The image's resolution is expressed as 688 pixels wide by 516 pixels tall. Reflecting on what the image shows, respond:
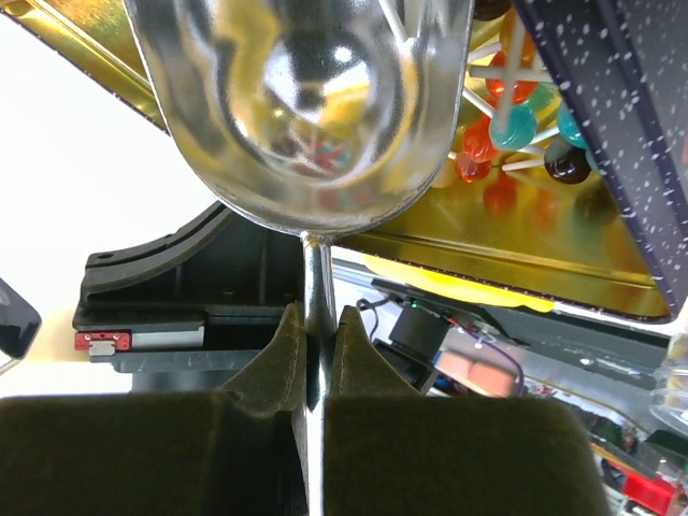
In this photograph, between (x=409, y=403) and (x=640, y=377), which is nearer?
(x=409, y=403)

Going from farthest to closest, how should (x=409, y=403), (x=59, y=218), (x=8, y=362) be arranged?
(x=59, y=218) > (x=8, y=362) > (x=409, y=403)

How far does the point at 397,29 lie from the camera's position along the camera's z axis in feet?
0.314

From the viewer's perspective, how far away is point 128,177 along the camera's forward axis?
590 millimetres

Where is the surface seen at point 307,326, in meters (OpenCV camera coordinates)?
(-0.011, 0.018, 0.116)

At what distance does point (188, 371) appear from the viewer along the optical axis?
0.190 metres

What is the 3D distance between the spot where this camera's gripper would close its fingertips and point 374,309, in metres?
0.458

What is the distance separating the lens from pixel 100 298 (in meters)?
0.182

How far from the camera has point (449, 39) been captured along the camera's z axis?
0.318ft

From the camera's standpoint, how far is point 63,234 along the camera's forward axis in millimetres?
562

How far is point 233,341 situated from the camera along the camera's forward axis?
198 mm

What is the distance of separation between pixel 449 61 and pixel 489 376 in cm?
75.8

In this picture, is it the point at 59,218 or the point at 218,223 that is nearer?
the point at 218,223

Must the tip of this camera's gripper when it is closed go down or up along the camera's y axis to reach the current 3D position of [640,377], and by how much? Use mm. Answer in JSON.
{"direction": "down", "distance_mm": 80}

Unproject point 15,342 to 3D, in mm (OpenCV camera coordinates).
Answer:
(-141, 35, 178)

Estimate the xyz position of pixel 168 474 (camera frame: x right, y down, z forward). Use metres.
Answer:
(-0.013, 0.015, 0.030)

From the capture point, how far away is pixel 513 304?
280 millimetres

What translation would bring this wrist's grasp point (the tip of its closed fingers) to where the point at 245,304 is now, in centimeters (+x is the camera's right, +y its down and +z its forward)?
(-4.2, 0.2, 5.2)

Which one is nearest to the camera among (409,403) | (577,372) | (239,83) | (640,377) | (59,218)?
(409,403)

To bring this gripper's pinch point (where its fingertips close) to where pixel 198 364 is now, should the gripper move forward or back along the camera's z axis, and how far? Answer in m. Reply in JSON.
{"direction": "forward", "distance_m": 0.038}

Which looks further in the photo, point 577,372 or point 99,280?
point 577,372

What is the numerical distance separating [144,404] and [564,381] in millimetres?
642

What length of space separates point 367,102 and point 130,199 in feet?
1.929

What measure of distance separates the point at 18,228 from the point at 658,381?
0.711 meters

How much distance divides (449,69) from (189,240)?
14.7 cm

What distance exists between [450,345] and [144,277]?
0.743 meters

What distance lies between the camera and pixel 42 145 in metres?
0.536
